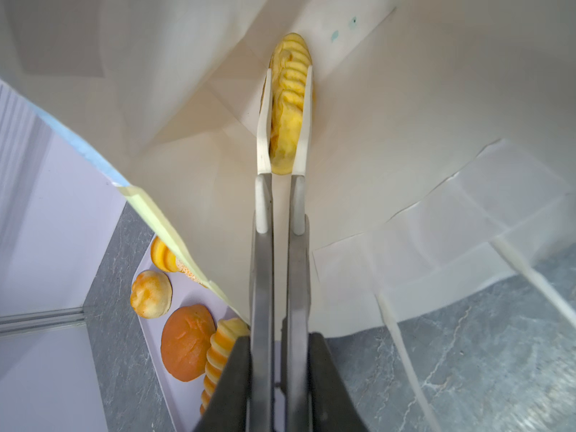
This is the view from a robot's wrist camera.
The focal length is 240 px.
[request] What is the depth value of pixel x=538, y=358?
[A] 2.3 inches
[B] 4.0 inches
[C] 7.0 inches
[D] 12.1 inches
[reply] C
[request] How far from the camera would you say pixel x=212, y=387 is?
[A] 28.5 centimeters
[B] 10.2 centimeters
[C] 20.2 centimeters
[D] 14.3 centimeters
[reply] A
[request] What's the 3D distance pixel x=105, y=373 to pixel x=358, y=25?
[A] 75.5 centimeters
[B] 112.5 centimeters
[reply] A
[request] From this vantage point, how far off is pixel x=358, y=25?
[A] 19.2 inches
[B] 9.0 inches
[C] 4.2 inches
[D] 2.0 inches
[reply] B
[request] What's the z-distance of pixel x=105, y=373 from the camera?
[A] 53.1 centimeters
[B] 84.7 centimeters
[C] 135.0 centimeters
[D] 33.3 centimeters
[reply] A
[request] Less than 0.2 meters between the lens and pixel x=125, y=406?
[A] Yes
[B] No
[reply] B
